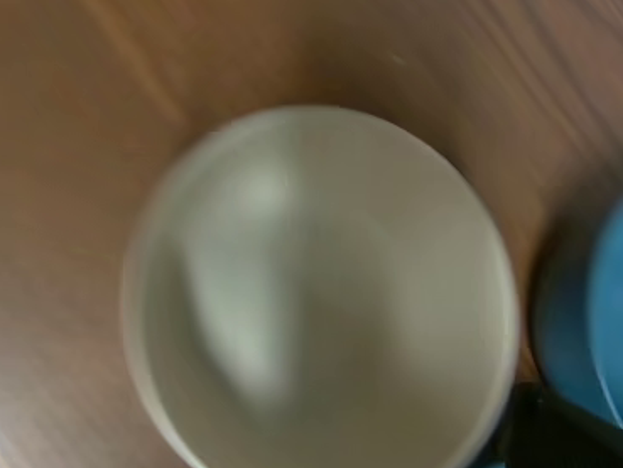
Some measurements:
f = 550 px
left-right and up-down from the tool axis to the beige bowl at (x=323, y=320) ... 4.7 centimetres right, 10.3 centimetres down
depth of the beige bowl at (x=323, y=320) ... 29.0 centimetres
